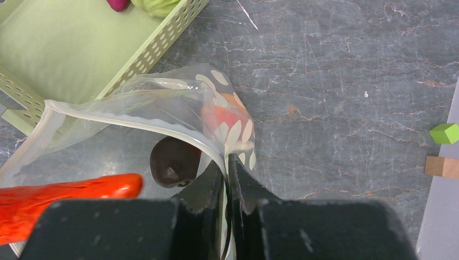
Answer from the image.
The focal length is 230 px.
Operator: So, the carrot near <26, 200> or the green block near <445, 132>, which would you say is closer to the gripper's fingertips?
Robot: carrot
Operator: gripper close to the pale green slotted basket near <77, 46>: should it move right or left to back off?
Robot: right
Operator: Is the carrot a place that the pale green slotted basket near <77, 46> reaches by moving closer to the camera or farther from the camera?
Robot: closer
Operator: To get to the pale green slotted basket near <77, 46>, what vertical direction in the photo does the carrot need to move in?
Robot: up
